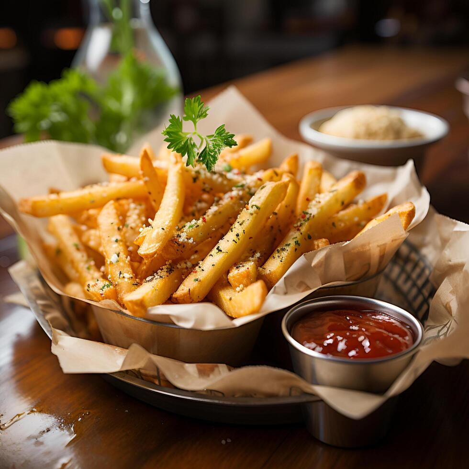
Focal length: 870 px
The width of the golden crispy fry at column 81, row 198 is 1.1 centimeters.
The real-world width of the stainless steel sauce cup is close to 6.2 centimeters.
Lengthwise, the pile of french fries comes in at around 18.5 centimeters.
